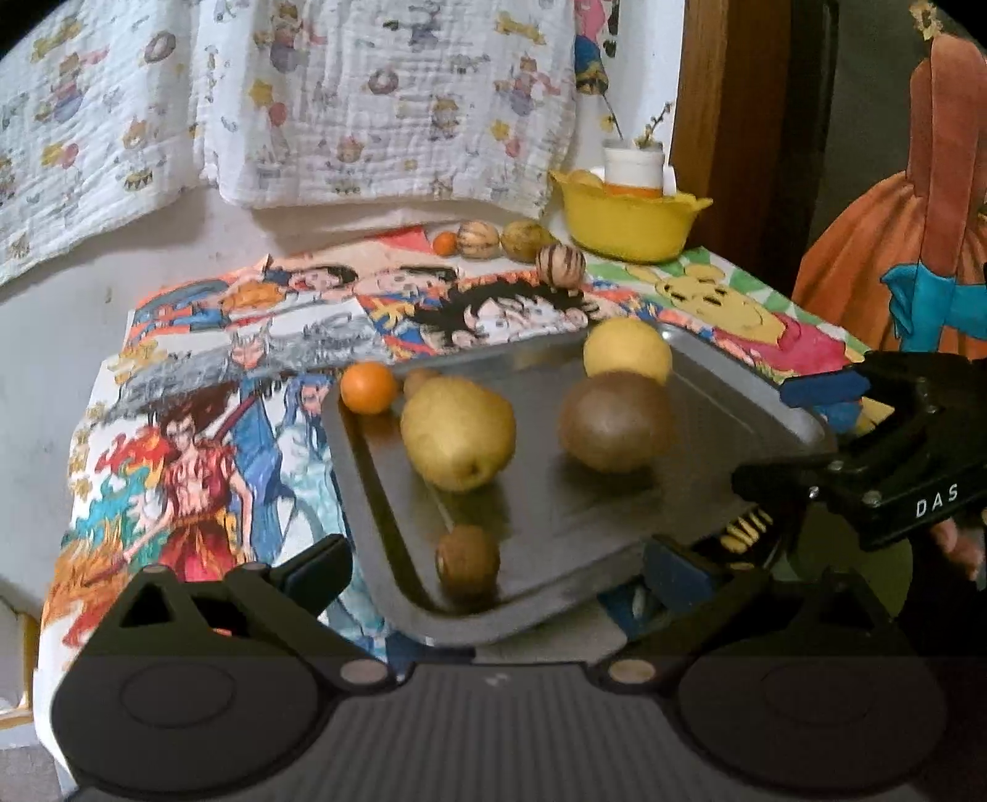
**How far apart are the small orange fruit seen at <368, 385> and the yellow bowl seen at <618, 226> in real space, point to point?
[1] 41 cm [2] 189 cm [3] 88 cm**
1

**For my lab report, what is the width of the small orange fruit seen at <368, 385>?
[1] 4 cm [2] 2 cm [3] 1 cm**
1

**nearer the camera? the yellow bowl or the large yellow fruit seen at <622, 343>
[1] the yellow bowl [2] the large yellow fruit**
2

